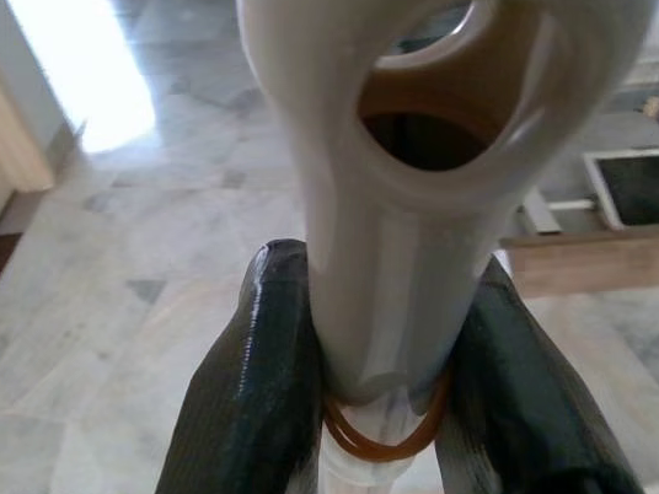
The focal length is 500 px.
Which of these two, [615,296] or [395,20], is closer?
[395,20]

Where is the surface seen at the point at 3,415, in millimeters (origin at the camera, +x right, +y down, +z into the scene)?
(-587, 303, 911)

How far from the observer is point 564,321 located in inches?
38.02

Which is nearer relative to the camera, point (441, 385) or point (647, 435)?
point (441, 385)

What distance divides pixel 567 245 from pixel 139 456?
0.86 m

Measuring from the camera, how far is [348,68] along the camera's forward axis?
0.166 ft

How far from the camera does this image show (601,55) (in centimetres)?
5.3

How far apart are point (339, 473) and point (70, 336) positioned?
3.539 feet

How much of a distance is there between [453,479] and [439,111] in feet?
0.17

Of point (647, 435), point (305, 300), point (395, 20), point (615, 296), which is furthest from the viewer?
point (615, 296)

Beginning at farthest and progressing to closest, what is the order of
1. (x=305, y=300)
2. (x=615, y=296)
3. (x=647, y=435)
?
(x=615, y=296) > (x=647, y=435) > (x=305, y=300)

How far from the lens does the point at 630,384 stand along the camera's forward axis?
87.6 cm

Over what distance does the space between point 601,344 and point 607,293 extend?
130mm

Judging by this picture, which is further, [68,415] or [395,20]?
[68,415]

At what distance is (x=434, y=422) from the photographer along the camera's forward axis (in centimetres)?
7.5

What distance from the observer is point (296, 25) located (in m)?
0.05

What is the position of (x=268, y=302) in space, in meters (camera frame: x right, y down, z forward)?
(-0.008, 0.008, 0.070)

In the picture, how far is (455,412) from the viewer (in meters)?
0.07

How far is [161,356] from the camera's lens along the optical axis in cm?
97.2

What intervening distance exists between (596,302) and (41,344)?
1114 mm

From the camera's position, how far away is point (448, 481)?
0.242 ft

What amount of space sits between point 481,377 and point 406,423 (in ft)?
0.05

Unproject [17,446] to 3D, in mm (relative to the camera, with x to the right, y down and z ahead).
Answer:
(-536, 344, 874)
